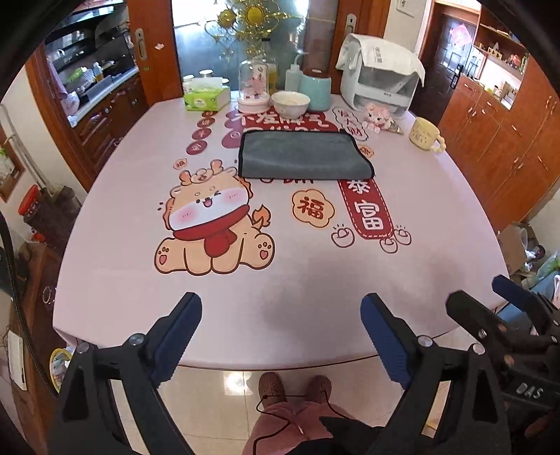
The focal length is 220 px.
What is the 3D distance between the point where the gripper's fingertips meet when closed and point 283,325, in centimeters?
18.6

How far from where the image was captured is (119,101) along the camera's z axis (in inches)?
45.09

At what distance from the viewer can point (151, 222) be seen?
14.55 inches

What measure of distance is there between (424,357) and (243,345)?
0.261 meters

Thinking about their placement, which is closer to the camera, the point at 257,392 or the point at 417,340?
the point at 417,340

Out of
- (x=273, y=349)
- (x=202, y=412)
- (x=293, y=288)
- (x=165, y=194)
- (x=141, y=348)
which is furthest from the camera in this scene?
(x=202, y=412)

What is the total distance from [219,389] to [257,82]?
1241mm

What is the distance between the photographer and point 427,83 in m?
2.081

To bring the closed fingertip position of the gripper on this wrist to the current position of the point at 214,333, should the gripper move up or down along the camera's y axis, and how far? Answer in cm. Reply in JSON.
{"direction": "down", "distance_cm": 10.4}

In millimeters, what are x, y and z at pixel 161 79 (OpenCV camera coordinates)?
(-486, -653, 615)

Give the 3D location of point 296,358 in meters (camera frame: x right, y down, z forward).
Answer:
(0.025, 0.171, 0.268)

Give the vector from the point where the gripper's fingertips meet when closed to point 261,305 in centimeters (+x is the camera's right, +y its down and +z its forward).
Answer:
(-2.5, 6.6, 17.5)

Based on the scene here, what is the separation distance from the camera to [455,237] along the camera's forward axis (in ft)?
1.277

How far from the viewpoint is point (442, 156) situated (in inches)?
22.37

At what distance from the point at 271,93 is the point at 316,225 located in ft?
1.912

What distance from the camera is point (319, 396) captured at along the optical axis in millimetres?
723

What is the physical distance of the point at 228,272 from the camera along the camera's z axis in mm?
329

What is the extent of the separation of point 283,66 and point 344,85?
9.33 inches

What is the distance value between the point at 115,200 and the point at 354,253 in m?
0.532

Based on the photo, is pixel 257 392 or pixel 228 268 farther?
pixel 257 392

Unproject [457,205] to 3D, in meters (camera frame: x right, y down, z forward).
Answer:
(0.505, -0.090, 0.447)

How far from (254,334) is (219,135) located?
1.609ft

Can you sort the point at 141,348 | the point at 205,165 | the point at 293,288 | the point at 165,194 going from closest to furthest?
the point at 141,348 < the point at 293,288 < the point at 165,194 < the point at 205,165

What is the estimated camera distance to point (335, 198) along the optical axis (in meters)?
0.418

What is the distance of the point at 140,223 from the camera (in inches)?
14.45

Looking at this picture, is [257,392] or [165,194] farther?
[257,392]

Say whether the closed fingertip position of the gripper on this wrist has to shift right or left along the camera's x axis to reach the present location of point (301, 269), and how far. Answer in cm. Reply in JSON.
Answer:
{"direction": "right", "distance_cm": 3.7}
